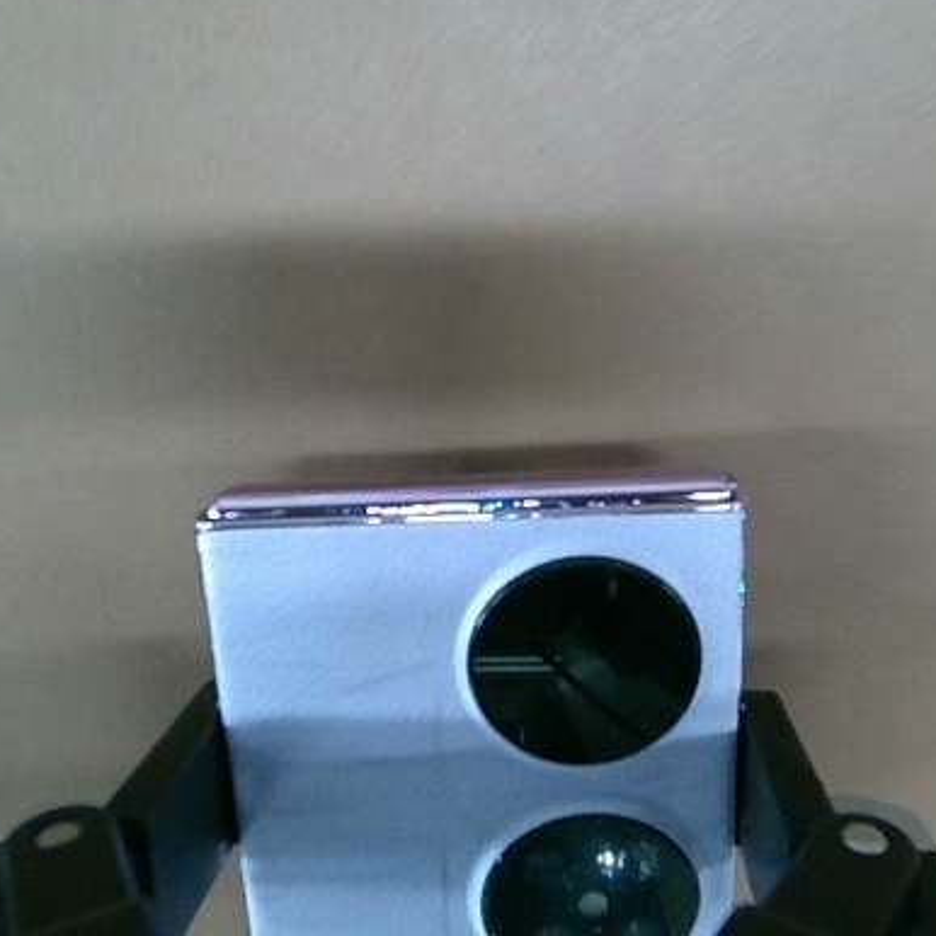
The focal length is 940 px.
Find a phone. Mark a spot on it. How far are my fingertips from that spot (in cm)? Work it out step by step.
Where the fingertips would meet: at (491, 719), depth ≈ 16.4 cm
Phone: at (481, 675), depth ≈ 12.7 cm
Ahead = object depth - fingertip depth = 12.7 - 16.4 = -3.7 cm
Right of the fingertips ≈ 0.1 cm
Down from the fingertips ≈ -2.0 cm
Distance = √(ahead² + right² + down²) = √((-3.7)² + 0.1² + (-2.0)²) = 4.2 cm
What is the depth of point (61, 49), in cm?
14.8
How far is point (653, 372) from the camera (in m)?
0.16
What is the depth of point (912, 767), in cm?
18.0
